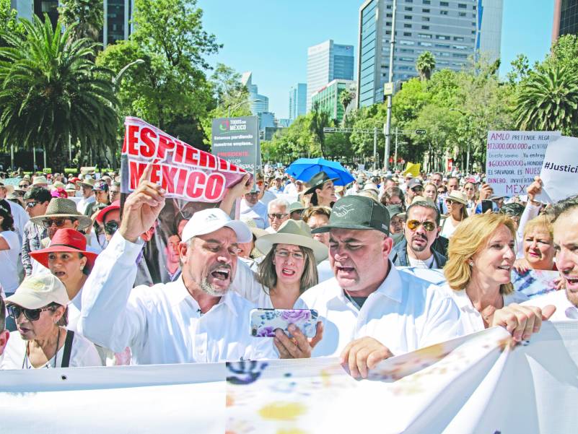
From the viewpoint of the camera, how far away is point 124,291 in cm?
242

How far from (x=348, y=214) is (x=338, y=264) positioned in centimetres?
30

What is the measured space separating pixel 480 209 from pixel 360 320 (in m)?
6.14

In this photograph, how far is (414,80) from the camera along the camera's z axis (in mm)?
80332

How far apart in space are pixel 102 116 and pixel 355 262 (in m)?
23.4

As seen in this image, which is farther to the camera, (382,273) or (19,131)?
(19,131)

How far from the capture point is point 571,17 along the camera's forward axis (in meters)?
69.1

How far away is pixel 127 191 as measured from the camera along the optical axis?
9.92ft

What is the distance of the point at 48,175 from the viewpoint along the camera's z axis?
22.4 metres

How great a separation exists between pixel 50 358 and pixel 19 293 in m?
0.44

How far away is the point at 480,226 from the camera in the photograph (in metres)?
3.31

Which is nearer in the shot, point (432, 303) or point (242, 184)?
point (432, 303)

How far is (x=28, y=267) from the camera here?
5.32 meters

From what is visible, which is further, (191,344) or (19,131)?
(19,131)

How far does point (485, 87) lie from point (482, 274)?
42524 mm

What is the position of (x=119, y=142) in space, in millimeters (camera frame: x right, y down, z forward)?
(-10428, -4569, 30995)

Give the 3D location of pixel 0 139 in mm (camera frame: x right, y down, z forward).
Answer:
(-13492, -3609, 23441)

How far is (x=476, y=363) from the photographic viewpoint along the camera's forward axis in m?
2.17

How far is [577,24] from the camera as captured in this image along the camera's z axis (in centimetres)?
6742

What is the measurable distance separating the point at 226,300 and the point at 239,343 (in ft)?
0.81

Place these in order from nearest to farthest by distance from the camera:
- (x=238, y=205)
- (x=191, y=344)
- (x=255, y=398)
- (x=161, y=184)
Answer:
(x=255, y=398)
(x=191, y=344)
(x=161, y=184)
(x=238, y=205)

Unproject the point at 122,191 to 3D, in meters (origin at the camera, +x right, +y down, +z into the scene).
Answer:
(-0.99, -0.15, 3.00)

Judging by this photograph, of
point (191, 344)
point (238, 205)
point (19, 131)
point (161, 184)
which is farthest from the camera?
point (19, 131)
